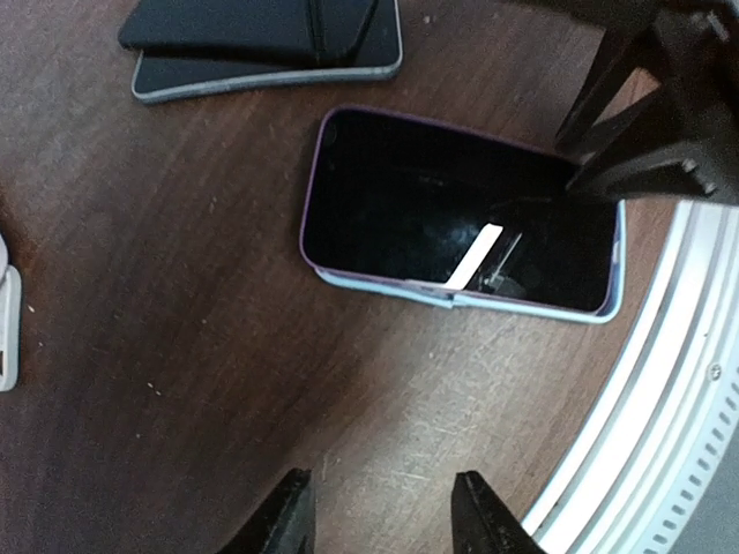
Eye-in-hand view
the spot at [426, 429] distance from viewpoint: 0.169 m
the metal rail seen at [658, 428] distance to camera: 0.174 m
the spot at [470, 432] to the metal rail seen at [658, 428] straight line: 0.119 m
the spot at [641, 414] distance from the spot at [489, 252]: 0.131 m
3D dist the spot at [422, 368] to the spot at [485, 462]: 0.057 m
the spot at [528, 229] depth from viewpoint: 0.164 m
